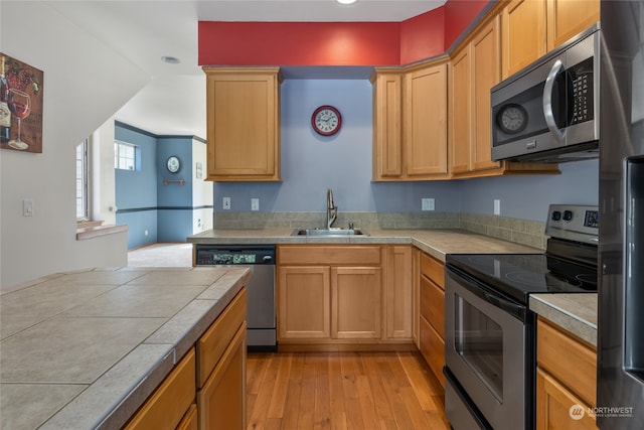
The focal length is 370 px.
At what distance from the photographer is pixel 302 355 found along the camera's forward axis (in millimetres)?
2787

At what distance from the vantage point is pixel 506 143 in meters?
1.87

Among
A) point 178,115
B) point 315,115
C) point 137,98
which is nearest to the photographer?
point 315,115

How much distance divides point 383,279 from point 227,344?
173 centimetres

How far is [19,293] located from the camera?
111 cm

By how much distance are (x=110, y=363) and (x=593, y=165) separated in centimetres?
204

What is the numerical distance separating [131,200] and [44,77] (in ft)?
17.0

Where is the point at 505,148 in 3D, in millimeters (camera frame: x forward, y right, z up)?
(1875, 928, 336)

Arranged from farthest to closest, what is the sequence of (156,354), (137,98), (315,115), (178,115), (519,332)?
1. (178,115)
2. (137,98)
3. (315,115)
4. (519,332)
5. (156,354)

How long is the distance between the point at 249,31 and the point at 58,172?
6.47 feet

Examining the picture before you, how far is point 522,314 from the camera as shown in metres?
1.22

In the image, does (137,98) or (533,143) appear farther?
(137,98)

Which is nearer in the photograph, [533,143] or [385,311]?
[533,143]

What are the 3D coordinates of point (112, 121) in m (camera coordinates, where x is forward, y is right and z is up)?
(5.29, -2.99, 1.33)

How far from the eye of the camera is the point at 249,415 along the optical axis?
79.9 inches

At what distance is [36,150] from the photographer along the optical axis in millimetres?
2836

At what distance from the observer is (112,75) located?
145 inches

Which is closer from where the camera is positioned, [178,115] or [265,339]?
[265,339]

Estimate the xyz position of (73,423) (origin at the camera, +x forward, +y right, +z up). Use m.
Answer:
(0.49, -0.33, -0.27)

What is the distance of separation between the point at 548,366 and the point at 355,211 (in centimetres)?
238

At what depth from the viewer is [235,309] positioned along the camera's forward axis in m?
1.33

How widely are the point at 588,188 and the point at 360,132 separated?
1993 mm

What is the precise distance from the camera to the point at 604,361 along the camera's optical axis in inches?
25.8
